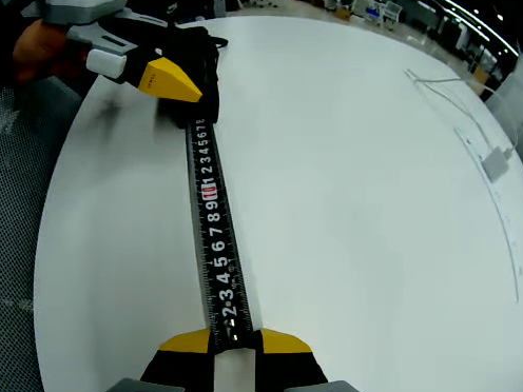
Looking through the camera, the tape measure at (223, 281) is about 0.117m away.
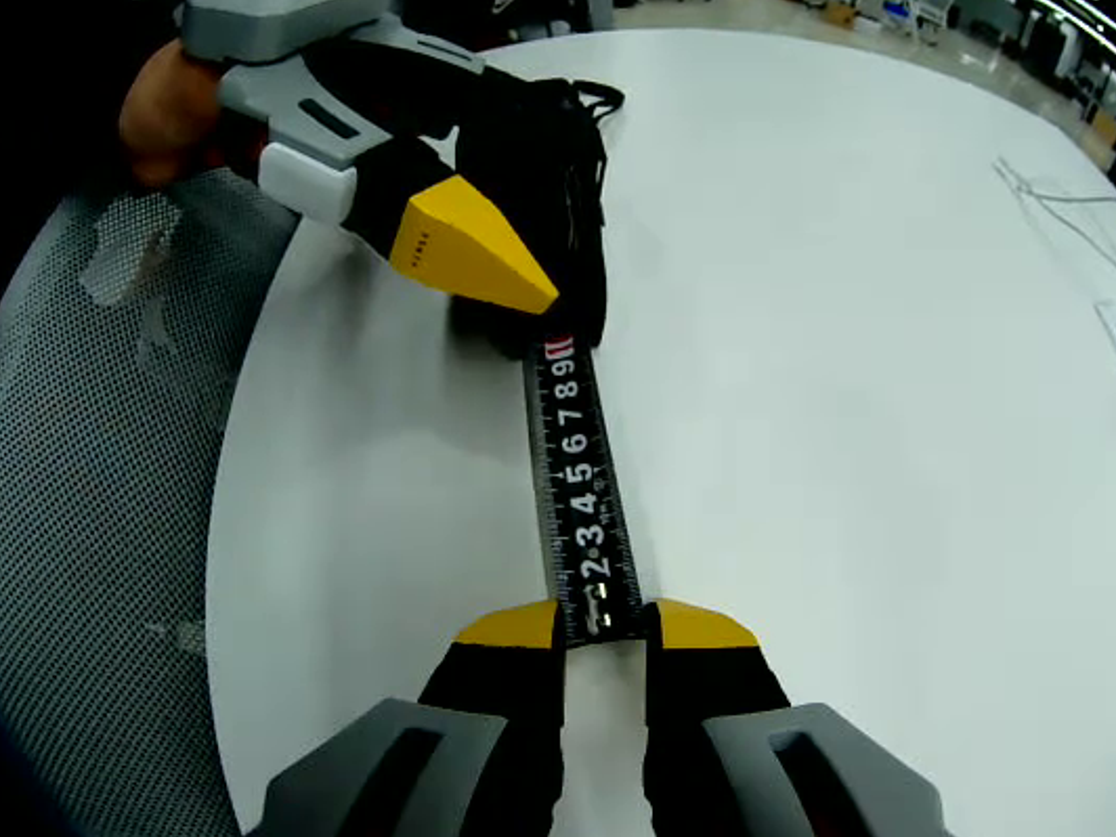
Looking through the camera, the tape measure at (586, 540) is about 0.111m away.
